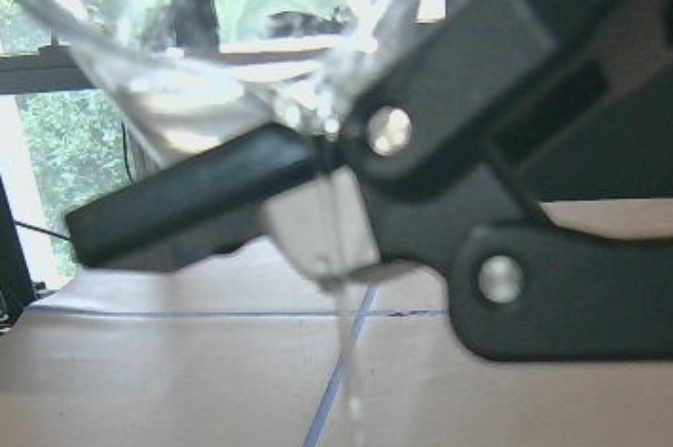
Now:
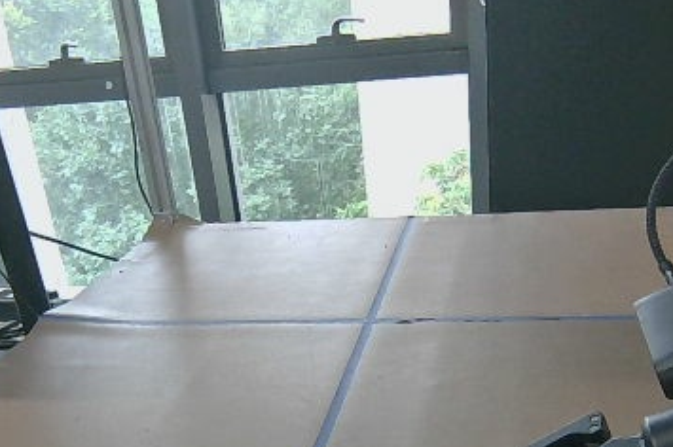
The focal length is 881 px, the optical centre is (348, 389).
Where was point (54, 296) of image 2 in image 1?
[40, 287]
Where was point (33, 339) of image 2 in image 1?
[18, 331]
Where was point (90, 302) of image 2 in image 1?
[77, 292]
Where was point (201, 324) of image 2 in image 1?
[191, 316]
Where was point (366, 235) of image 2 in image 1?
hidden
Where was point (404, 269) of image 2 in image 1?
hidden
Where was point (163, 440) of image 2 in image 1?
[150, 436]
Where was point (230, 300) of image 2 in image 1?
[220, 291]
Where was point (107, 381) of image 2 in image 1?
[93, 375]
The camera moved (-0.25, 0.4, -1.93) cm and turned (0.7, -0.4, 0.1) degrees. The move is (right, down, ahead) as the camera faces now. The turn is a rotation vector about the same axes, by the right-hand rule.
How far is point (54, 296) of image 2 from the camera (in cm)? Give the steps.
Same point in image 1: (40, 287)
Lens distortion: small
Corrected for the turn = (40, 287) rotated by (-0.7, 0.4, -0.1) degrees = (47, 299)
Disparity in x = 47 − 54 = -7 px, too small to triangulate
Depth ≈ 120.3 cm
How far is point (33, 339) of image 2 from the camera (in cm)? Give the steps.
Same point in image 1: (18, 331)
Lens distortion: small
Corrected for the turn = (18, 331) rotated by (-0.7, 0.4, -0.1) degrees = (25, 343)
Disparity in x = 25 − 33 = -8 px, too small to triangulate
Depth ≈ 101.0 cm
